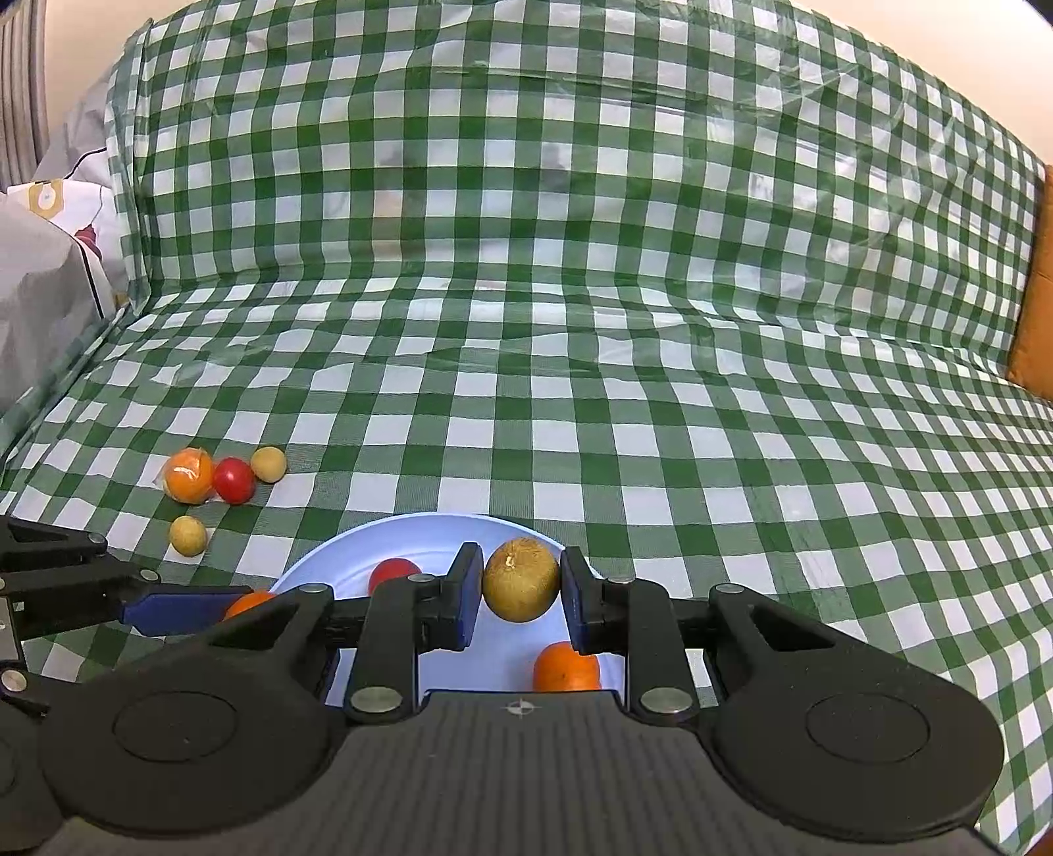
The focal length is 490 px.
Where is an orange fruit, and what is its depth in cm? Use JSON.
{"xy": [561, 669], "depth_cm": 20.2}
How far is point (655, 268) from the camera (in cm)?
54.0
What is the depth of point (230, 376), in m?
0.388
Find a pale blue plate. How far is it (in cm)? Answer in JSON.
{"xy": [499, 658], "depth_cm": 23.4}
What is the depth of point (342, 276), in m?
0.526
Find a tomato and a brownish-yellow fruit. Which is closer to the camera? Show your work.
Tomato: at (231, 479), depth ≈ 28.9 cm
Brownish-yellow fruit: at (520, 577), depth ≈ 12.8 cm
Comparison: 12.8 < 28.9
Closer to the camera: brownish-yellow fruit
